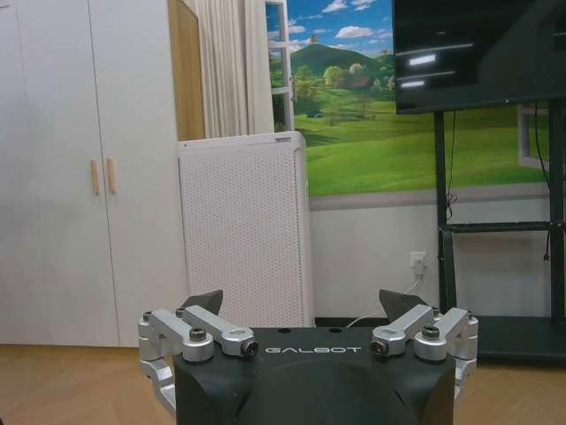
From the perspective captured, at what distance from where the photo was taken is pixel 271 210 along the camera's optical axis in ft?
4.989

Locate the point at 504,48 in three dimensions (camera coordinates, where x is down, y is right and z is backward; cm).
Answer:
(-76.2, 98.8, -155.1)

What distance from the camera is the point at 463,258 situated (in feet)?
6.221

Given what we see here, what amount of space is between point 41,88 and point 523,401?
250.6cm

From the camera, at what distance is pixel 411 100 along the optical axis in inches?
65.16

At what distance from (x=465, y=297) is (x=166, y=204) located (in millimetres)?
1656

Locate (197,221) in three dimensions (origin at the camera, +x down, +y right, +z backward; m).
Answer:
(0.018, -0.394, -1.583)

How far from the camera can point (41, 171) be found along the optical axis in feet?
5.748

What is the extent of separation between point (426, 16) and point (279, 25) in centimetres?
80.3

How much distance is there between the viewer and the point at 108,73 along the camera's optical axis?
1.650 metres

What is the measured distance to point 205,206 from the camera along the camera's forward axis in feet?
5.153

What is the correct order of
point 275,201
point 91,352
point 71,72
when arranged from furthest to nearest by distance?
point 91,352 → point 71,72 → point 275,201

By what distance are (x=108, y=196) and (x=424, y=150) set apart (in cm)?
165.8

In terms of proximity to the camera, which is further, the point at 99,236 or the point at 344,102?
the point at 344,102

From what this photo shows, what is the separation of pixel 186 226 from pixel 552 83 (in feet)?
5.739

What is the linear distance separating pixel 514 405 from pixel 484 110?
4.498 feet

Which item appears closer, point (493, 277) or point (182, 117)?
point (182, 117)

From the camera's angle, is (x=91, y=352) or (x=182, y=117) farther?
(x=91, y=352)

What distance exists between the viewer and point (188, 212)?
5.209 feet

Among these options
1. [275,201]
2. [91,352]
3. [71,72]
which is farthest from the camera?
[91,352]

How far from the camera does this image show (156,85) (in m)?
1.614

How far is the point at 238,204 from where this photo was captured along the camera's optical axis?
1.543 m

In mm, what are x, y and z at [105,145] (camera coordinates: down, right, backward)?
(-351, -868, -1683)
